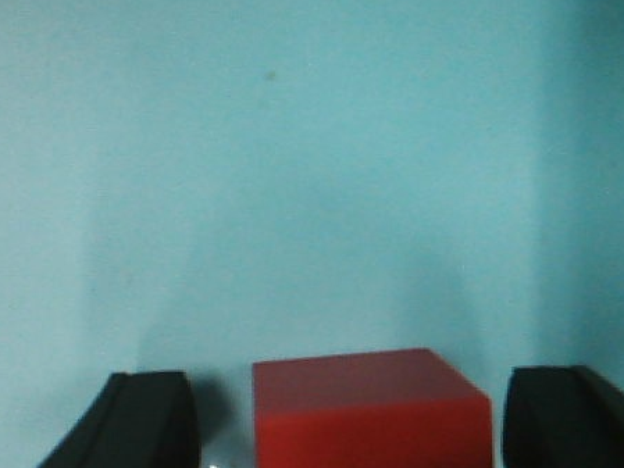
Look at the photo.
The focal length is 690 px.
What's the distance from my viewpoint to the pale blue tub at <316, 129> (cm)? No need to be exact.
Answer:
Looks like 15 centimetres.
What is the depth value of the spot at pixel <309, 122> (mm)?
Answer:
Close to 147 millimetres.
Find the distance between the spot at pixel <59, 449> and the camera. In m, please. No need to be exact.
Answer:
0.10 metres from the camera.
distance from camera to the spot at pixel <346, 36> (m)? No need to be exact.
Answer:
0.15 metres from the camera.
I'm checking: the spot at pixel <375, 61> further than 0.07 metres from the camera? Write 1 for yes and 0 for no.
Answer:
1
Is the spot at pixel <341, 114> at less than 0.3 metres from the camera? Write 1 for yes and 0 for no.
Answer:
1
